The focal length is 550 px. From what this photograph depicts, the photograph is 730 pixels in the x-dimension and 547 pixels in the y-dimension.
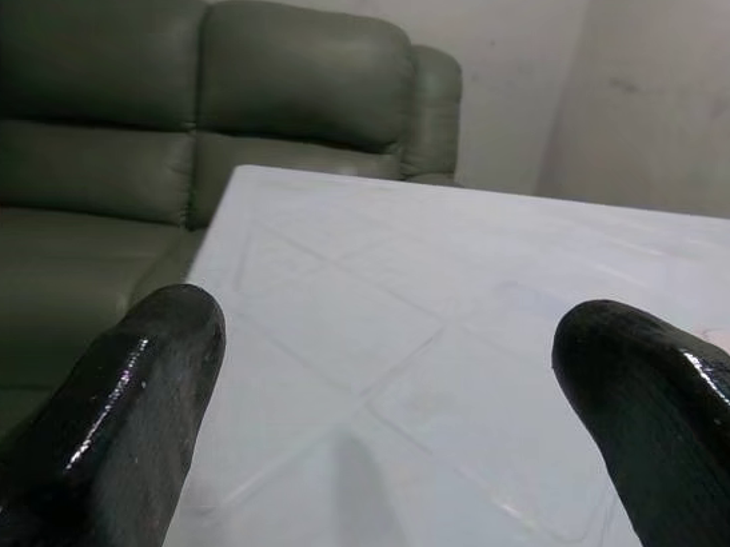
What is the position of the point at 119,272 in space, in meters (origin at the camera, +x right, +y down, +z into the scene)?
(-0.407, -0.001, 0.897)

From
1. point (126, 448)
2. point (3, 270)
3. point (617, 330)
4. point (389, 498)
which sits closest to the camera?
point (126, 448)

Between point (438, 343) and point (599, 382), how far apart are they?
0.226 metres

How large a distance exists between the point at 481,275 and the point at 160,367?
37.6 centimetres

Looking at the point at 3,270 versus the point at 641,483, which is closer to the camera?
the point at 641,483

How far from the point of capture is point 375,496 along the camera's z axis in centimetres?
19.8

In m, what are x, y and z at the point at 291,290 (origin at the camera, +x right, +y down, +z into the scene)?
(-0.047, 0.011, 0.354)

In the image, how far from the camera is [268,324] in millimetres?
305

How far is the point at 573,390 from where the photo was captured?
0.320 ft

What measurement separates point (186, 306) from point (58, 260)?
3.139ft

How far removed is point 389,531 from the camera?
0.184m

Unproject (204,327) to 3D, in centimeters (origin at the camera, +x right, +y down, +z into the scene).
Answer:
(-2.6, 0.9, 8.9)

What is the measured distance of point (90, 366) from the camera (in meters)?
0.068

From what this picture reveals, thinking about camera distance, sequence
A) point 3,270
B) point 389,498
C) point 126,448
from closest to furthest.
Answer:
point 126,448
point 389,498
point 3,270

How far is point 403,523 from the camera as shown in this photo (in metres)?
0.188

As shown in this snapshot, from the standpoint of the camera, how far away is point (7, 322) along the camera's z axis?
81.5cm

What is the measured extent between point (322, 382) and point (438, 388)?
58 millimetres

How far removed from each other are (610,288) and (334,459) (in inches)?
12.55

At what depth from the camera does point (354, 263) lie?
0.414m

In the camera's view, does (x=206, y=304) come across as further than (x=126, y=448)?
Yes

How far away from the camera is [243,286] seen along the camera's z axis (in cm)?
34.8

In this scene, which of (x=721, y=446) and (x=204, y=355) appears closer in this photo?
(x=721, y=446)

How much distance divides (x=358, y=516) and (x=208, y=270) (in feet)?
0.731
